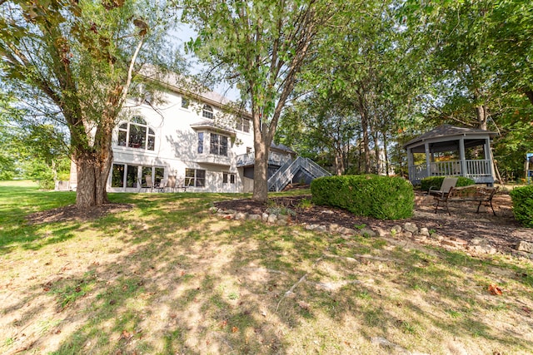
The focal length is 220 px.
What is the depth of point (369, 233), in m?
4.766
